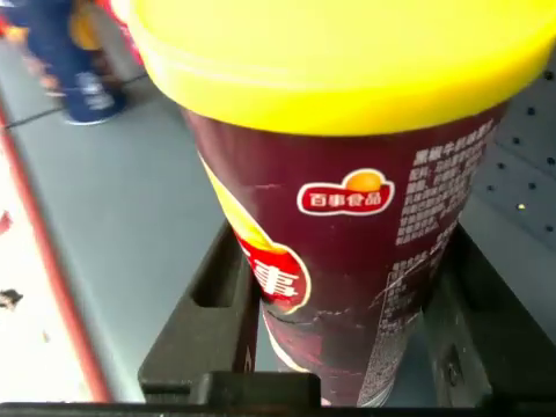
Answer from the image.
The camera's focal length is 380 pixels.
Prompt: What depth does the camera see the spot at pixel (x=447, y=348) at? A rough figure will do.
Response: 0.09 m.

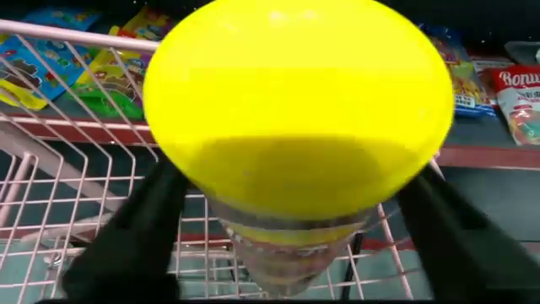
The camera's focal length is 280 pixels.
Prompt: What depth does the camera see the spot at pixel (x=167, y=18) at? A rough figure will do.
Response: 0.54 m.

